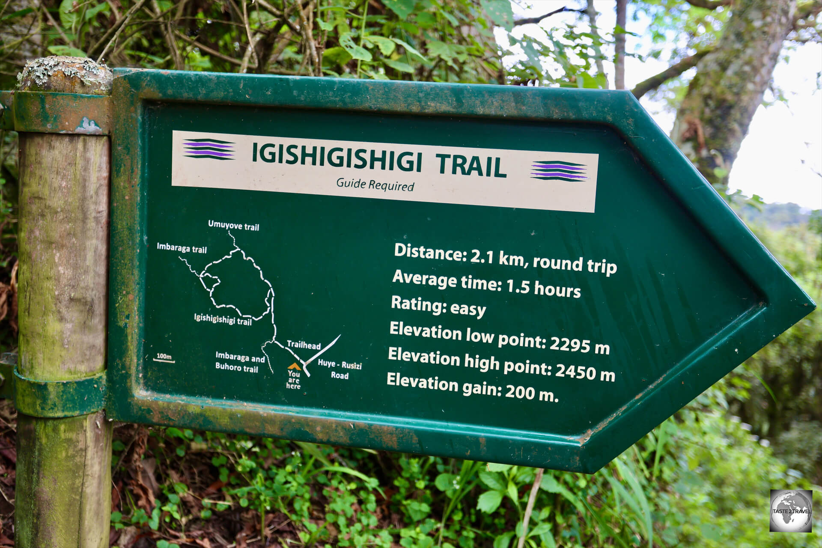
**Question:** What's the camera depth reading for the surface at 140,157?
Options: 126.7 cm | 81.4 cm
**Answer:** 81.4 cm

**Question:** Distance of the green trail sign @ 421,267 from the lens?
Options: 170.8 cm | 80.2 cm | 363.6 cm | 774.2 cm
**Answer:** 80.2 cm

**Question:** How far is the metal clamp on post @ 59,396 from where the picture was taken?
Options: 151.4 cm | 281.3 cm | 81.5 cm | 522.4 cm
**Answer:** 81.5 cm

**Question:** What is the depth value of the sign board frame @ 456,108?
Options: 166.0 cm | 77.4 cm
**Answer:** 77.4 cm

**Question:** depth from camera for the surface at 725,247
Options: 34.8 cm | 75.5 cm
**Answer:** 75.5 cm

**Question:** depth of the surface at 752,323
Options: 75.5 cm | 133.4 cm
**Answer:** 75.5 cm

